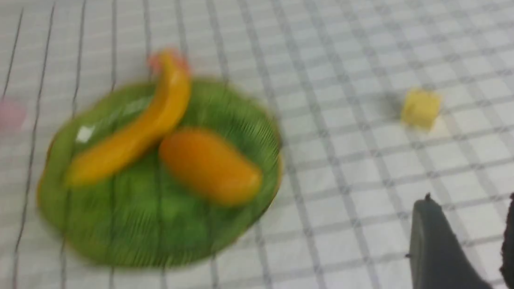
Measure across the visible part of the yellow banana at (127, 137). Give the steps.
True size ≈ 15.8 cm
Opposite edges: (91, 183), (184, 68)
Size in pixels = √((184 - 91)² + (183 - 68)²) = 148 px
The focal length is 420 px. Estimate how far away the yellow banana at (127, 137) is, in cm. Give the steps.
Depth = focal length × true size / size in pixels = 420 × 15.8 / 148 = 44.8 cm
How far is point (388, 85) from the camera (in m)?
0.495
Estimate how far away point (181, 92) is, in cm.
47.3
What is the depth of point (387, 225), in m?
0.400
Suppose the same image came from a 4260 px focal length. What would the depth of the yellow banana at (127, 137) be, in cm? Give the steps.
Depth = focal length × true size / size in pixels = 4260 × 15.8 / 148 = 454.8 cm
